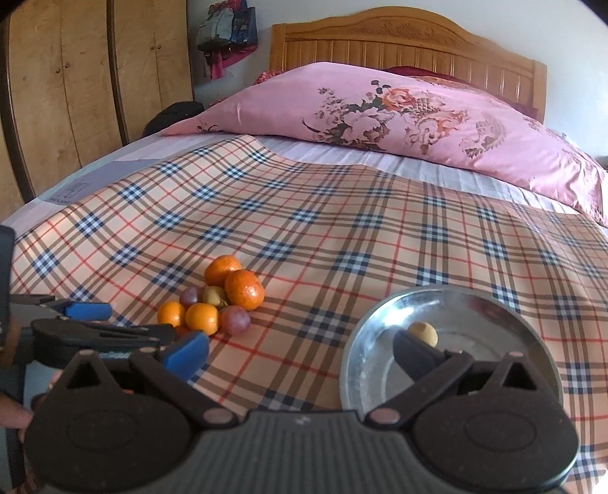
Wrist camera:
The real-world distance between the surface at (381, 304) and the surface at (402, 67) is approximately 72.8in.
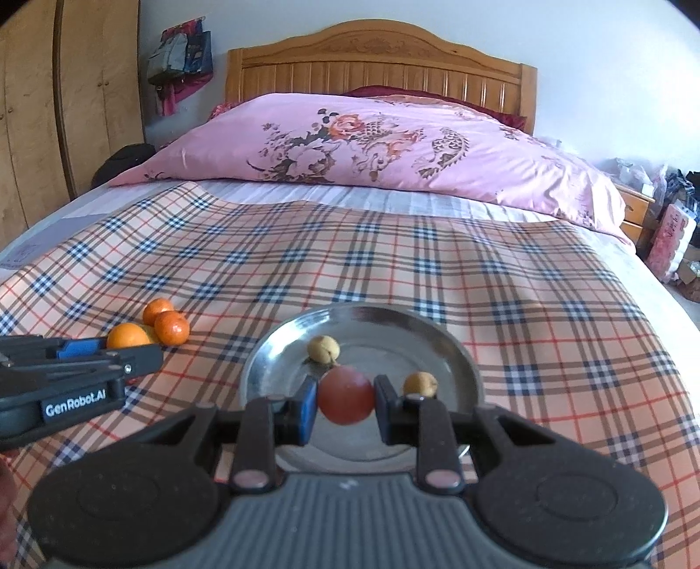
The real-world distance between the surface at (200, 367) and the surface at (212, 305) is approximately 4.4in.
